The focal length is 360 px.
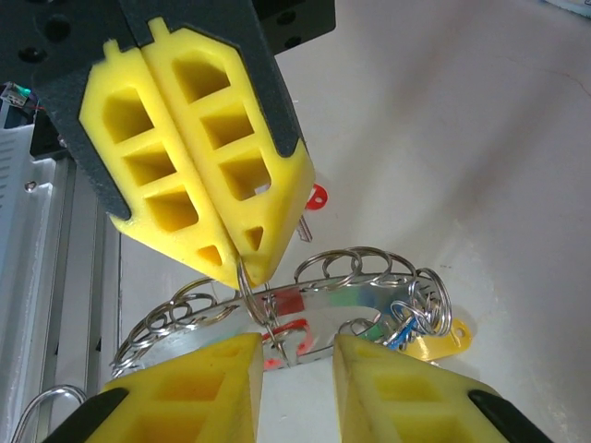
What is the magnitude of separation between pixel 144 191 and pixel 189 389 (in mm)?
47

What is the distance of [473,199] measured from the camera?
27.2 centimetres

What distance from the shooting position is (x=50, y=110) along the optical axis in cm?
8.5

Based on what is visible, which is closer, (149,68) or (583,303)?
(149,68)

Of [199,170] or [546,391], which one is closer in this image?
[199,170]

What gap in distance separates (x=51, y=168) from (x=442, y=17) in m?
0.416

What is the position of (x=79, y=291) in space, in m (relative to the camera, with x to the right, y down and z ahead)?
(-0.158, 0.051, 0.265)

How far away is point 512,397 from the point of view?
20.7cm

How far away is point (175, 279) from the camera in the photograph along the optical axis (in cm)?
26.3

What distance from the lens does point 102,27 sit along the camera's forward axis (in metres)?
0.081

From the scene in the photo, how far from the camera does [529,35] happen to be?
0.356 meters

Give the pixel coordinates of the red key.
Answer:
[317, 197]

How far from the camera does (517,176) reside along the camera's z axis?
27.8cm

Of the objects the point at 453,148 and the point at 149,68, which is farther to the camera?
the point at 453,148

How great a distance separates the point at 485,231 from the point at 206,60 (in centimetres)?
24.1

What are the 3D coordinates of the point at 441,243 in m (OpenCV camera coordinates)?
(0.105, 0.015, 0.258)

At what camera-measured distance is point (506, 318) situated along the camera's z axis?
0.228m

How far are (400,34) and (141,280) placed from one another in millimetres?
343
